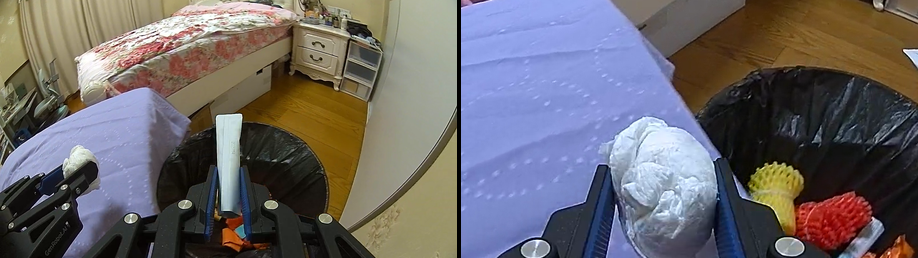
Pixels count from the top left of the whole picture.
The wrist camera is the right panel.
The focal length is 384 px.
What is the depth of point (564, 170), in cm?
19.0
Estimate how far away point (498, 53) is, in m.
0.265
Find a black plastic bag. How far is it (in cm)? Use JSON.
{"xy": [842, 124], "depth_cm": 35.2}
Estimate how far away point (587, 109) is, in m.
0.223
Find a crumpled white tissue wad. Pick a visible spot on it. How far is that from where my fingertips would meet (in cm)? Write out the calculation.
Where the fingertips would meet: pixel (660, 180), depth ≈ 13.1 cm
Crumpled white tissue wad: pixel (662, 205), depth ≈ 9.8 cm
Forward = object depth − fingertip depth = 9.8 − 13.1 = -3.3 cm
Right of the fingertips ≈ 0.1 cm
Down from the fingertips ≈ -0.2 cm
Distance = √(forward² + right² + down²) = √((-3.3)² + 0.1² + (-0.2)²) = 3.3 cm
